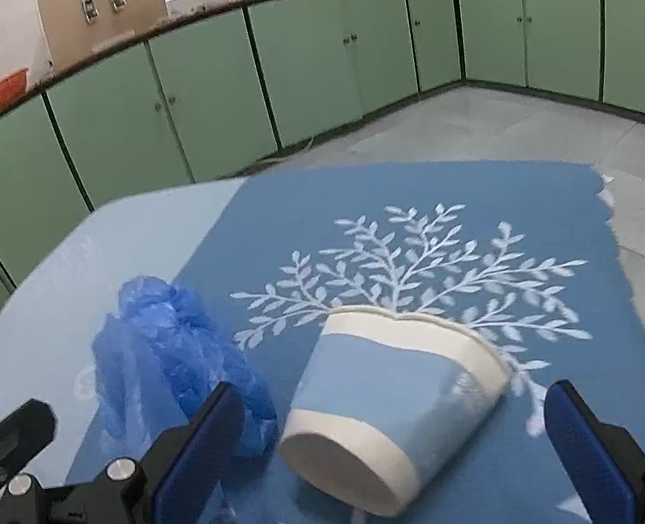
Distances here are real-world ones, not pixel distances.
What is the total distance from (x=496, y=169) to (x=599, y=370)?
0.705 feet

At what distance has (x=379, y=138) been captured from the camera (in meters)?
1.803

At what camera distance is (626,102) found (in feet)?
4.857

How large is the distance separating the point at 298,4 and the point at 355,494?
1.871 m

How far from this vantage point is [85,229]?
1.471 feet

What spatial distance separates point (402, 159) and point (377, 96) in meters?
0.624

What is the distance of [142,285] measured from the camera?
166 mm

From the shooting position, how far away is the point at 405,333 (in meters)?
0.159

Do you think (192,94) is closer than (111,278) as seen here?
No

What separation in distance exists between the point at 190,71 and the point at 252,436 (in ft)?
5.291

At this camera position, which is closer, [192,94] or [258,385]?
[258,385]

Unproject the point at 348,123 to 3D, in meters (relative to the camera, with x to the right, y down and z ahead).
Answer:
(0.117, -0.700, 1.969)

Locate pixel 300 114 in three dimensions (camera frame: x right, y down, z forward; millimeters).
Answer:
(-121, -677, 1794)

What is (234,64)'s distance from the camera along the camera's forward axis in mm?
1528

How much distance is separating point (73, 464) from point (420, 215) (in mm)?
286

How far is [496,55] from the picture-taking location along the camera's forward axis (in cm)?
200.6

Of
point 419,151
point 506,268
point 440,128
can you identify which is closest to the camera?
point 506,268

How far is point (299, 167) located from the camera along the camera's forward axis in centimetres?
173.5

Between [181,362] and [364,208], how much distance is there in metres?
0.206

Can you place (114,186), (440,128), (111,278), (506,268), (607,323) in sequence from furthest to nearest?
(440,128) → (114,186) → (111,278) → (506,268) → (607,323)

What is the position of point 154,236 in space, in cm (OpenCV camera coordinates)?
(-16.5, -2.5, 37.1)

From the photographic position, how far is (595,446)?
0.222ft
